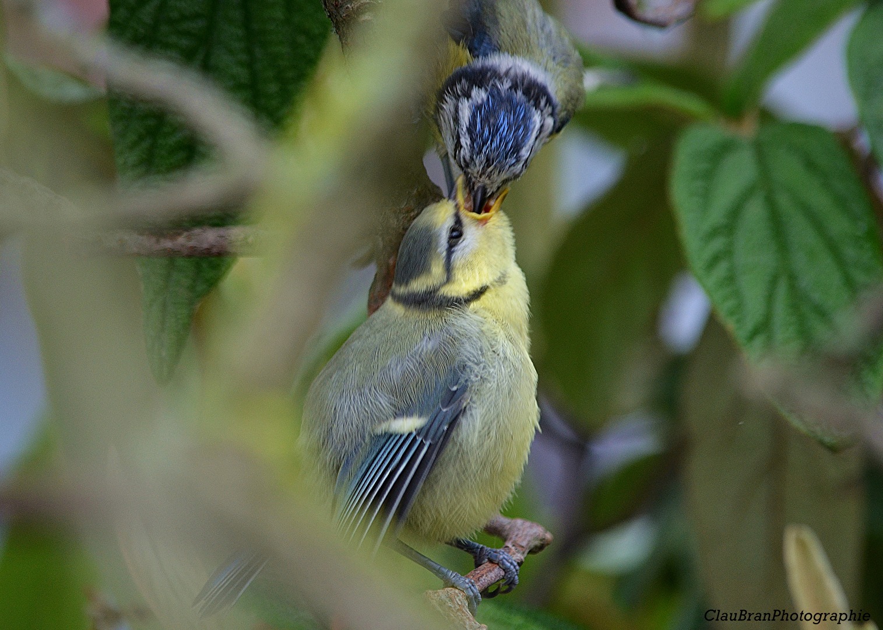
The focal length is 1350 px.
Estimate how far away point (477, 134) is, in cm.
26.9
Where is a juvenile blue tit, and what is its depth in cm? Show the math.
Location: (426, 402)
Endpoints: (370, 547), (500, 197)
Size in pixels = sqrt((500 - 370)^2 + (547 - 197)^2) = 373 px
True size: about 8.0 cm
Distance from the camera = focal length * true size / size in pixels = 1350 * 8.0 / 373 = 29.0 cm
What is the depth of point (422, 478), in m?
0.286
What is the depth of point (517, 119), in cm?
27.2
